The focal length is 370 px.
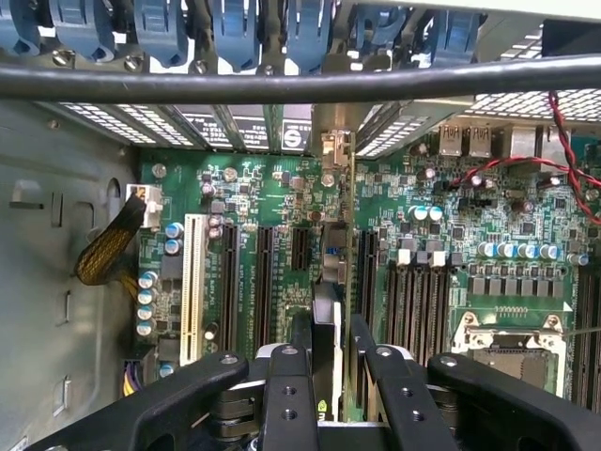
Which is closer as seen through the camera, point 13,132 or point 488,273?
point 13,132

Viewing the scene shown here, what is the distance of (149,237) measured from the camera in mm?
218

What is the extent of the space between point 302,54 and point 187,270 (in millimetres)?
145

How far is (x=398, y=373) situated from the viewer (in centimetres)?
9.6

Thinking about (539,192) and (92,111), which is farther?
(539,192)

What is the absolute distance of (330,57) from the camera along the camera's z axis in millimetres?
109

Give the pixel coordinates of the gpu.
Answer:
(330, 272)

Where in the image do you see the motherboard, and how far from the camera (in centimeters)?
(450, 216), 22.8 centimeters

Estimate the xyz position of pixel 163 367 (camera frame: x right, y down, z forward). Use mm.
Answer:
(-79, 80, 214)

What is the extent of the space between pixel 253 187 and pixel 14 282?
0.126m

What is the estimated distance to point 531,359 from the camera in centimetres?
23.2

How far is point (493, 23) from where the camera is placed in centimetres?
9.7

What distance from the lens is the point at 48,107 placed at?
132mm

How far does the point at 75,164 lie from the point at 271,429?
0.146 m

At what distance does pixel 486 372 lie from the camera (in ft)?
0.323

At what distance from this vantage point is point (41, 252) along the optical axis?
14.2cm

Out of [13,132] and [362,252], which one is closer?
[13,132]

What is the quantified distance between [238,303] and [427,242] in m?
0.120

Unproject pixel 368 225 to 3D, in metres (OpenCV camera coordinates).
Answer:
(0.042, -0.003, 0.226)
